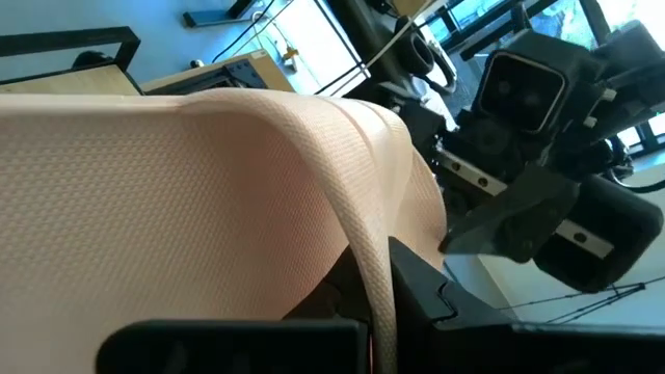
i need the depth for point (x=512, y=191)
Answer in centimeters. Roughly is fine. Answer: roughly 19 cm
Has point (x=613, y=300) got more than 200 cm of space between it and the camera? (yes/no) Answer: yes
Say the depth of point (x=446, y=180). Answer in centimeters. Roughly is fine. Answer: roughly 25 cm
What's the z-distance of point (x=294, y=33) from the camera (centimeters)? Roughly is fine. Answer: roughly 212 cm
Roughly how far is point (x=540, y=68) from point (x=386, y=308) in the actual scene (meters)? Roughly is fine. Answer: roughly 0.20 m
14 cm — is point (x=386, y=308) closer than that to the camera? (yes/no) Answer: yes
